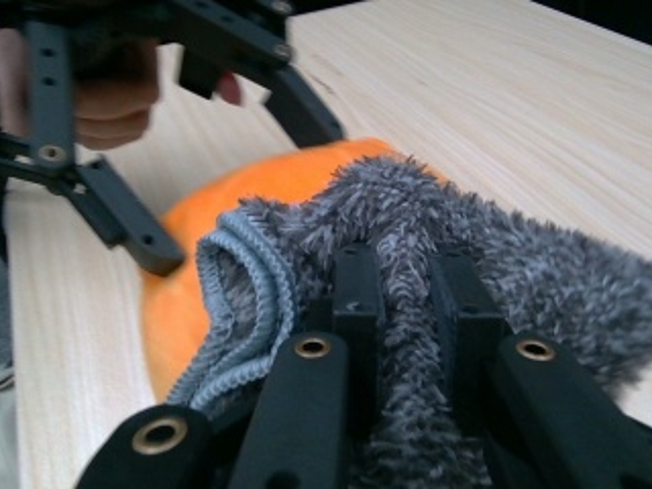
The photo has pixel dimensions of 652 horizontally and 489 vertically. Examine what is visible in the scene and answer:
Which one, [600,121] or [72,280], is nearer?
[72,280]

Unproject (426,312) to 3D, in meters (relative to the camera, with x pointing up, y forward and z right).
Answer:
(-0.013, 0.084, 0.019)

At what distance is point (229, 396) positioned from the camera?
0.085 meters

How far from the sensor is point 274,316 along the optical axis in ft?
0.289

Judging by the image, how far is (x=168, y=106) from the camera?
399mm

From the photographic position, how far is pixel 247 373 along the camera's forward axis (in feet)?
0.278

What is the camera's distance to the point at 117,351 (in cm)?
22.4

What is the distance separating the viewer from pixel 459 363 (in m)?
0.071

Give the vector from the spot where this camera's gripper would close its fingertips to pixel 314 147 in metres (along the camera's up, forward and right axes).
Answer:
(0.046, 0.070, -0.020)

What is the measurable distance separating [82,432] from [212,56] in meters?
0.168

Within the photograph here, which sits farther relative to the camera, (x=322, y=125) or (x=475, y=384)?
(x=322, y=125)

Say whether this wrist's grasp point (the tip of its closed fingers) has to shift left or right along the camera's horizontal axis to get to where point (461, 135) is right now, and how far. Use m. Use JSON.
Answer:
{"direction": "right", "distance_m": 0.091}

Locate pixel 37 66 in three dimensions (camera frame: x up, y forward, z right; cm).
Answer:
(5.6, 14.5, -9.1)

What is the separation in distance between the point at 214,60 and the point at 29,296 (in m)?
0.173

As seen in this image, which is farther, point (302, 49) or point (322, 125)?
point (302, 49)

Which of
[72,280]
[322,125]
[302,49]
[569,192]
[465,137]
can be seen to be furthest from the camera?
[302,49]

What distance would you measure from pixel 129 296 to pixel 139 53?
0.126m

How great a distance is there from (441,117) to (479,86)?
0.229 feet

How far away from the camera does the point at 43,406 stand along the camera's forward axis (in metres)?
0.206

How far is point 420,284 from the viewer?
8.8 centimetres

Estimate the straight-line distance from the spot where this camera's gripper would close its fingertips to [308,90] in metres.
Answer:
0.099

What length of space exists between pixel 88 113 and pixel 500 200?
0.769 ft

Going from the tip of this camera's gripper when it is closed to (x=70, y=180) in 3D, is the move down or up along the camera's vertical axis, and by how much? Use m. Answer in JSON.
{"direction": "up", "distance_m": 0.026}

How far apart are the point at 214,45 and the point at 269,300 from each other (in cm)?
12.9

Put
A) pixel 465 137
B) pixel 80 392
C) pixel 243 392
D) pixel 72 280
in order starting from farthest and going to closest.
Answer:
pixel 465 137 > pixel 72 280 > pixel 80 392 > pixel 243 392

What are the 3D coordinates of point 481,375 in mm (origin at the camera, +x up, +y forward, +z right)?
(-21, 70, 25)

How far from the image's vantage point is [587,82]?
0.395 metres
